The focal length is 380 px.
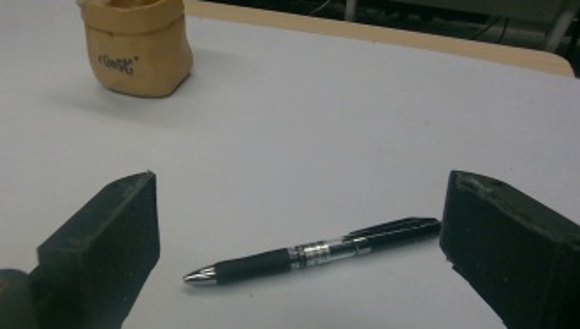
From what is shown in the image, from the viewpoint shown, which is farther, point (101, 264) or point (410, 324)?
point (410, 324)

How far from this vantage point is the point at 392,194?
242mm

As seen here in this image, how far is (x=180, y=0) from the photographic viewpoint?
0.29 metres

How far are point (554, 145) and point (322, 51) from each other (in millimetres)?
209

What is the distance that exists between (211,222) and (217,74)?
0.17 meters

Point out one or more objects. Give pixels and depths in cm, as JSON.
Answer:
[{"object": "pen", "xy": [313, 252], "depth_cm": 19.6}]

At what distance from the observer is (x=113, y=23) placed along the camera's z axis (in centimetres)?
27.0

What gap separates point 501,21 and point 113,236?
6.567 feet

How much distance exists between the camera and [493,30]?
1753 millimetres

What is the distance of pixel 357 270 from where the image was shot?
0.20 meters

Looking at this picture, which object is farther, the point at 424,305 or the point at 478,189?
the point at 424,305

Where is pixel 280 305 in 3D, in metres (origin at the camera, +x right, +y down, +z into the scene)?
(-0.005, 0.069, 0.185)

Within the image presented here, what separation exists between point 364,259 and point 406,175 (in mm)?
76

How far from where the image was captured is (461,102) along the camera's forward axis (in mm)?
320

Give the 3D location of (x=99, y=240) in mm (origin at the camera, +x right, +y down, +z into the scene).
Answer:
(-34, 13, 65)

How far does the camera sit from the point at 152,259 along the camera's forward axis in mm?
91

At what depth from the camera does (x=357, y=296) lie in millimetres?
190

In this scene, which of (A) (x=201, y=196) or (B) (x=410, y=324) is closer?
(B) (x=410, y=324)
